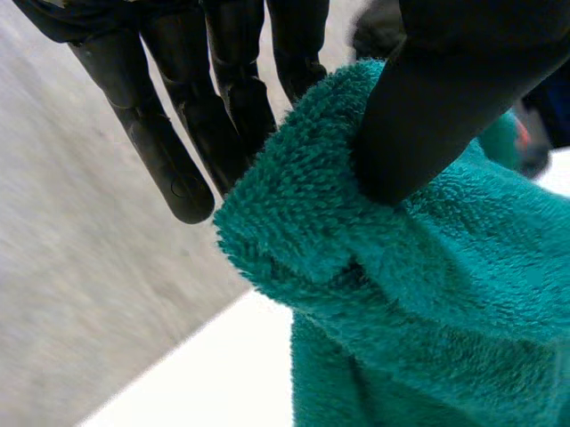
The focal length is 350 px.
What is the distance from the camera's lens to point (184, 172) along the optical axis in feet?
0.402

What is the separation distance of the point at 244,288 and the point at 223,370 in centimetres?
26.5

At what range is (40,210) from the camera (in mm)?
577

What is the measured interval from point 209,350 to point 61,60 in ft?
1.868

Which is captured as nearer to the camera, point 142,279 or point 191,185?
point 191,185

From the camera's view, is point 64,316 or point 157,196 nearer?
point 64,316

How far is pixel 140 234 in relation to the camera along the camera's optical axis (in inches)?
25.89

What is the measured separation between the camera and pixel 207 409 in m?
0.434

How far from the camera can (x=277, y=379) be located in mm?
420

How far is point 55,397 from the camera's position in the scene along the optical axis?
0.566m

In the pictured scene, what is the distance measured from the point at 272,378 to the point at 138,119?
1.267 feet

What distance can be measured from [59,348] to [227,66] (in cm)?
62.6

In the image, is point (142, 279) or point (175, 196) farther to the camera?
point (142, 279)

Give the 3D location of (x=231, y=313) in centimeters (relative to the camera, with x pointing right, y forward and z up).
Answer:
(-10.9, 69.8, -19.4)

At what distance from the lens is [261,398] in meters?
0.403

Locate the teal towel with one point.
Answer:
[427, 294]

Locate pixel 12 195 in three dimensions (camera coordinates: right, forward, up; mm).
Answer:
(-441, 558, 34)

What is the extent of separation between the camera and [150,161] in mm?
122
